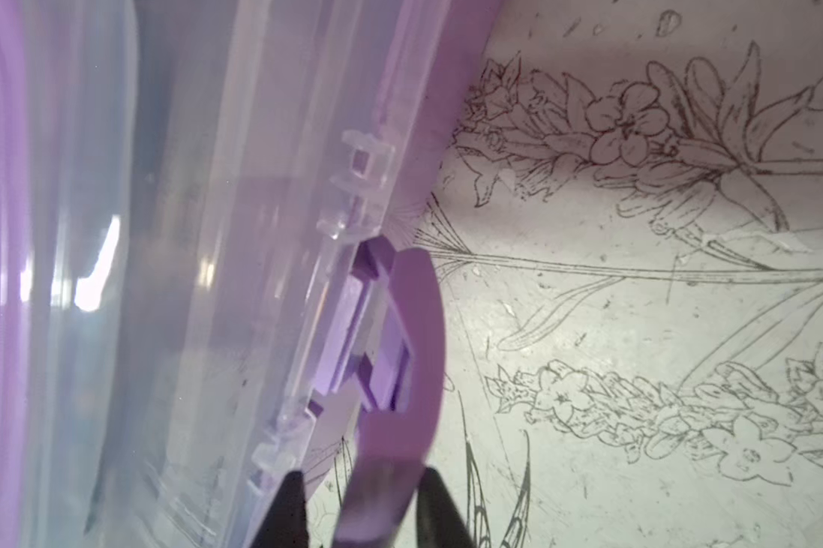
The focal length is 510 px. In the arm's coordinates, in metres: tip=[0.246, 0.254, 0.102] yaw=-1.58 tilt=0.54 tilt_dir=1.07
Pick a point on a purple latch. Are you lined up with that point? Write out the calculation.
Purple latch: pixel (397, 382)
Where the gripper would land: (361, 501)
Offset right in the picture ~ 0.002 m
Offset up in the picture ~ 0.019 m
Picture right, in the arm's axes = (cos(yaw), sin(yaw)) = (cos(-1.58), sin(-1.58)) = (-0.009, -1.000)
Picture up, in the arm's axes = (-sin(yaw), cos(yaw)) = (1.000, -0.009)
Move = offset right * picture right + offset up * picture up = 0.002 * (-0.009, -1.000) + 0.019 * (1.000, -0.009) = (0.019, -0.002) m
New position = tip + move = (0.246, 0.254) + (0.019, -0.002) = (0.265, 0.252) m
Length of the move = sqrt(0.019**2 + (-0.002)**2) = 0.019 m
Lined up (within 0.02 m)? 0.019 < 0.02, so yes
